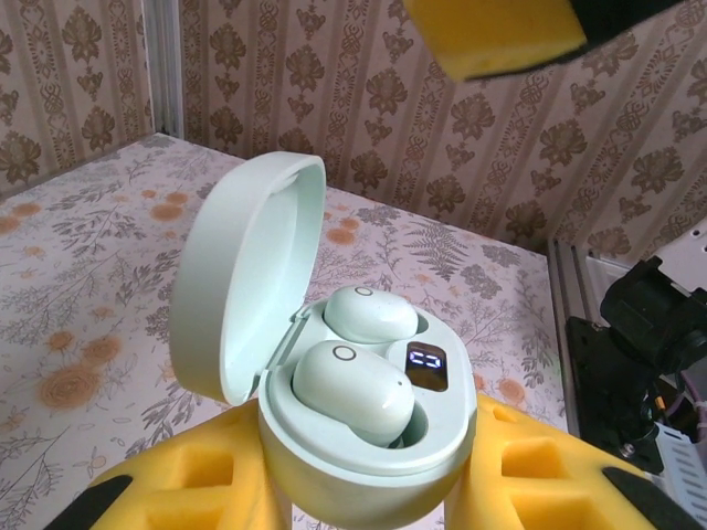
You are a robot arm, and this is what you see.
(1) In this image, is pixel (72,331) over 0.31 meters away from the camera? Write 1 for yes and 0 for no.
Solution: 1
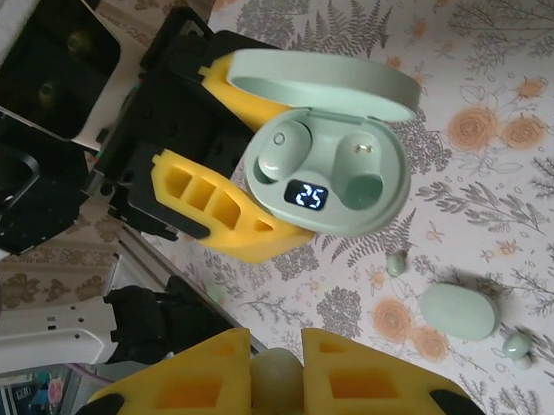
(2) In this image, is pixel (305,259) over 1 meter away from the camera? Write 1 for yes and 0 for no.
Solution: 0
